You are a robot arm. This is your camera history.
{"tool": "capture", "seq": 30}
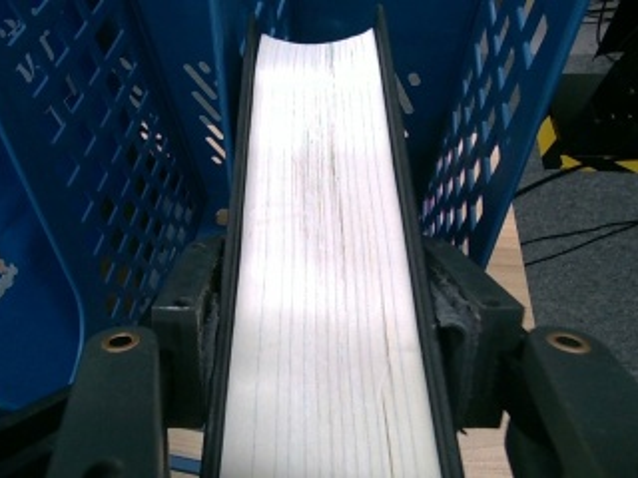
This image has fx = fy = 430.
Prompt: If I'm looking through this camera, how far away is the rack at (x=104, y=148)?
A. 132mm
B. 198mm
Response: B

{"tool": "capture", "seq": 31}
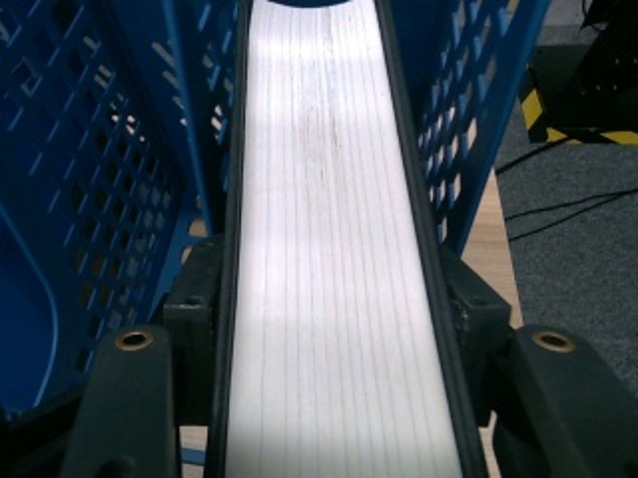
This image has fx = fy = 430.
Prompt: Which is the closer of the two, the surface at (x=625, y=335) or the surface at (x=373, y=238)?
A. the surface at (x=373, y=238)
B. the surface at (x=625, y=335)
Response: A

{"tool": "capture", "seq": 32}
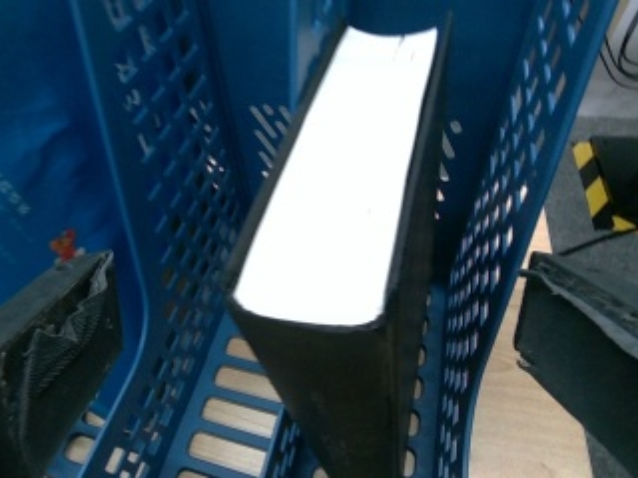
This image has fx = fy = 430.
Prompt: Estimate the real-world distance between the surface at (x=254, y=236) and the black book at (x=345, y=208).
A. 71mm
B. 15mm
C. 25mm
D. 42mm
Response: C

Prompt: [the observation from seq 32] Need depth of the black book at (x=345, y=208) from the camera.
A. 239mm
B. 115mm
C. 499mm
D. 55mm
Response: B

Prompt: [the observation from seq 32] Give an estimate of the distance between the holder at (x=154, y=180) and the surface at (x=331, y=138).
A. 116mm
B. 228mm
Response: A

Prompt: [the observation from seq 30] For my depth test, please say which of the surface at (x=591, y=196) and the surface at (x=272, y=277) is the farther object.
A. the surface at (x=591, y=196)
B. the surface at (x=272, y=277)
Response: A

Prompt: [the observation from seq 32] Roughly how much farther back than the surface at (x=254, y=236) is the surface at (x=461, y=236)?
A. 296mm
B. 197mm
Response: B

